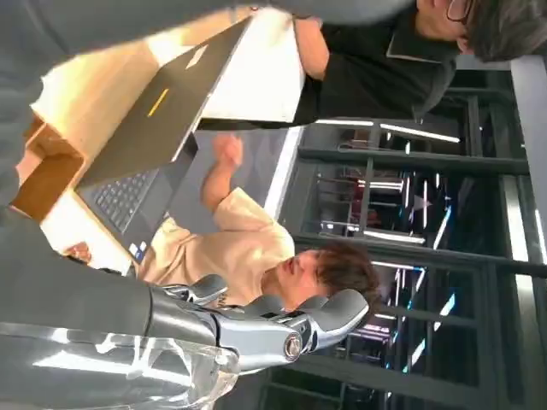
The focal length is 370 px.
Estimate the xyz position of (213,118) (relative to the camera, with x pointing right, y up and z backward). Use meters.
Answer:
(-0.171, 0.246, -1.048)

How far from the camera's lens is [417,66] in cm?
95.9

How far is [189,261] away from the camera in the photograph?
44.22 inches

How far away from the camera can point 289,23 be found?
2.822ft

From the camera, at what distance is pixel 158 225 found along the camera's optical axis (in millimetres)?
863

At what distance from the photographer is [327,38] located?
3.349 ft

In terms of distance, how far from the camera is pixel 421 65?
95.7cm

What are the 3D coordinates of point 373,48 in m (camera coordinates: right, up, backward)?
(0.261, 0.411, -0.973)

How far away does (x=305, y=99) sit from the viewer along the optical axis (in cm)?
105.0

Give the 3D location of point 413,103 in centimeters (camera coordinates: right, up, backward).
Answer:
(36.5, 26.5, -97.3)

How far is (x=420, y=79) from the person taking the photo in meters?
0.954

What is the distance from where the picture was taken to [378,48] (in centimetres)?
97.0
